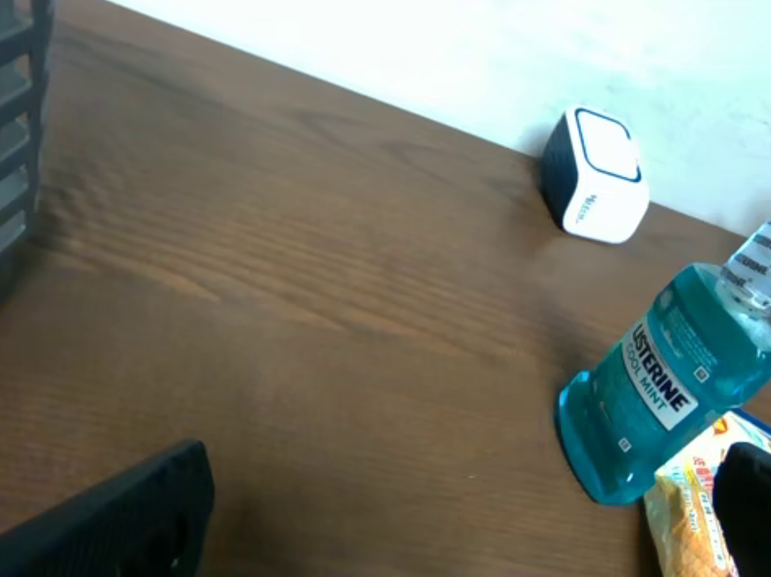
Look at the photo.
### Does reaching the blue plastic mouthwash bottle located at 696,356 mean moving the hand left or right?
Right

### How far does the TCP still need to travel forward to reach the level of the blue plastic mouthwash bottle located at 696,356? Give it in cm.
13.3 centimetres

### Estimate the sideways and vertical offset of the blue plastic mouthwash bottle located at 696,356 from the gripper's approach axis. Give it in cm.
10.9 centimetres to the right, 6.3 centimetres down

